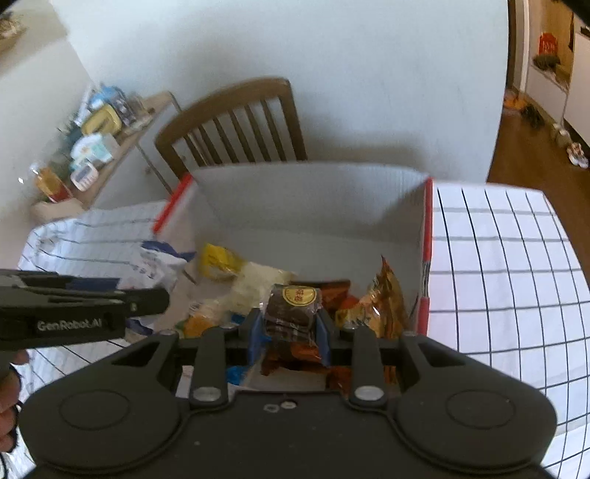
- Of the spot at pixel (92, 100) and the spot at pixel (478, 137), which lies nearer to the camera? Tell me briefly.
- Should be the spot at pixel (92, 100).
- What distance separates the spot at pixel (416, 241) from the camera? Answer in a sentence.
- I'd say 11.5 inches.
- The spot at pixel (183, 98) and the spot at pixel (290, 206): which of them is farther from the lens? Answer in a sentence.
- The spot at pixel (183, 98) is deeper.
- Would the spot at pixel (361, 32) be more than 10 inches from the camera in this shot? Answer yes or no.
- Yes.
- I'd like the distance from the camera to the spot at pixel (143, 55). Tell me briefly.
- Looks like 28.8 inches.
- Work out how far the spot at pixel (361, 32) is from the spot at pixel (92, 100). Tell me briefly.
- Roughly 39.1 inches in a straight line.
